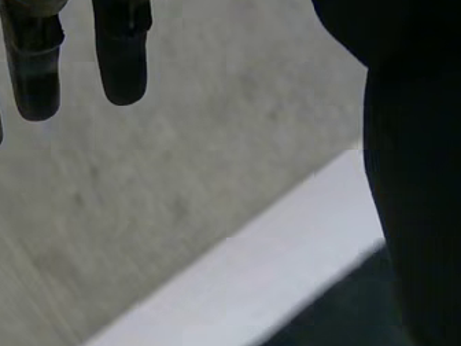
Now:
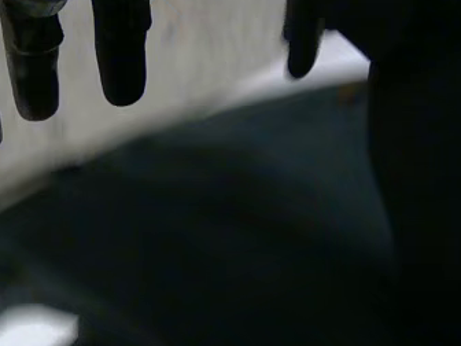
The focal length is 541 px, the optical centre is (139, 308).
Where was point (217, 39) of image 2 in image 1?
[314, 93]
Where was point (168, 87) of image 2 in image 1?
[272, 140]
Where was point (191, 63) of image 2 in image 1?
[292, 118]
